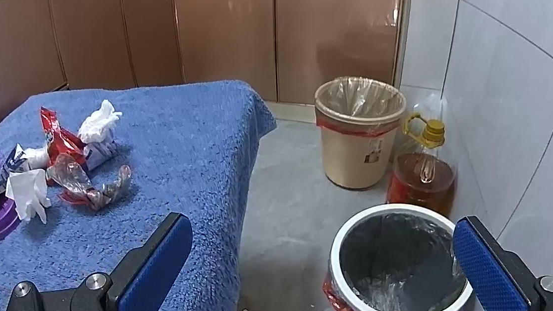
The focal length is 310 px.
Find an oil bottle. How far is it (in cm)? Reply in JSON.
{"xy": [422, 180], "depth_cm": 67.6}
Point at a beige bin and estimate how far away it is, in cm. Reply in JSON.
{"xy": [356, 157], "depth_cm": 88.6}
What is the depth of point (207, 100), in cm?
45.6
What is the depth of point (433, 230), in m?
0.54
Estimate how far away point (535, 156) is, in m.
0.35
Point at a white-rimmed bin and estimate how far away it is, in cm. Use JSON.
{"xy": [394, 285], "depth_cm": 59.7}
